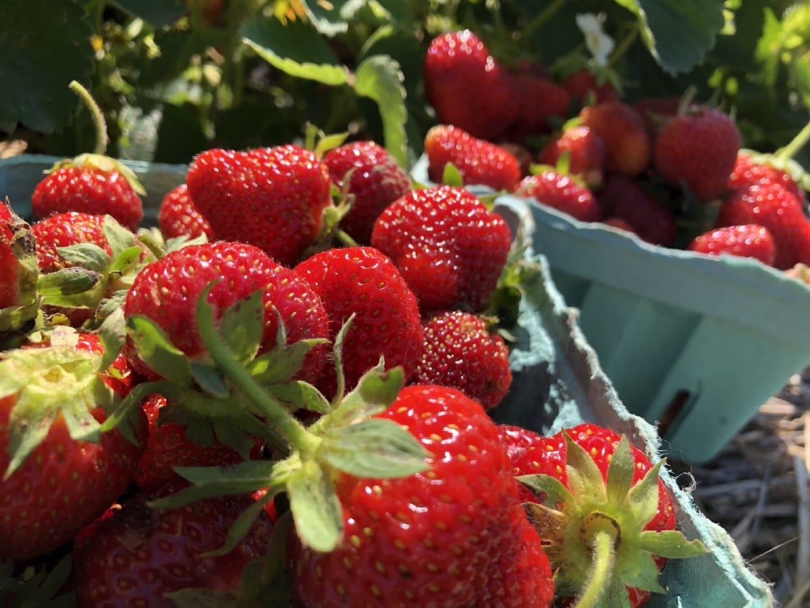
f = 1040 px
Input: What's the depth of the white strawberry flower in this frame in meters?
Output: 0.392
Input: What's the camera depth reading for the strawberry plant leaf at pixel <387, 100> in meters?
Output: 0.335
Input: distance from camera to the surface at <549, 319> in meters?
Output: 0.285
